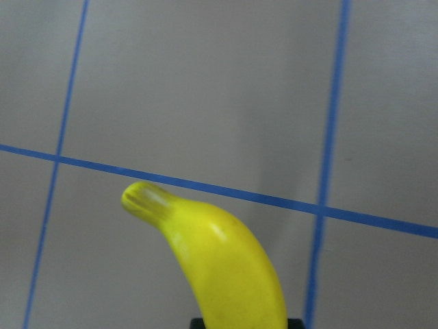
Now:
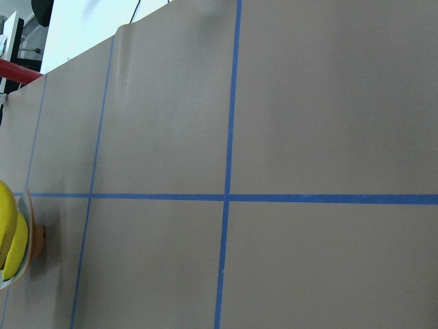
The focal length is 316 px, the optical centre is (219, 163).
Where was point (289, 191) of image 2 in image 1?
[125, 165]
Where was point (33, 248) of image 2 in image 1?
out of view
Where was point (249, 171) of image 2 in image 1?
[96, 140]
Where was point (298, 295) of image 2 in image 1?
[116, 256]
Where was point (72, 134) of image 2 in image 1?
out of view
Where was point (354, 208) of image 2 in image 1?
[171, 189]
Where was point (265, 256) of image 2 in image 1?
[97, 220]
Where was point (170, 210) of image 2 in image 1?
[19, 164]
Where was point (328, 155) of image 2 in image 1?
[162, 139]
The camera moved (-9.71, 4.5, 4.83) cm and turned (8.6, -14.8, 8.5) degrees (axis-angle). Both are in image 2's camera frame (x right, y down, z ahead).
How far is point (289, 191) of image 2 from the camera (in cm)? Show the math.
In image 1: (125, 165)
Lens distortion: small
Without the rotation = (125, 165) rotated by (-8.6, 14.8, -8.5) degrees = (213, 219)
Parallax in x = 213 - 289 = -76 px
Pixels from centre = 213 - 219 = -6 px
Depth = (focal length * move right - pixels from centre * move ahead) / parallax = (316 * (-9.71) - (-6) * 4.83) / (-76) = (-3068.36 - (-28.98)) / (-76) = -3039.38 / (-76) = 40.0 cm
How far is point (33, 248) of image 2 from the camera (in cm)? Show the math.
In image 1: out of view, so can't triangulate
Depth by eye ≈ 80.5 cm
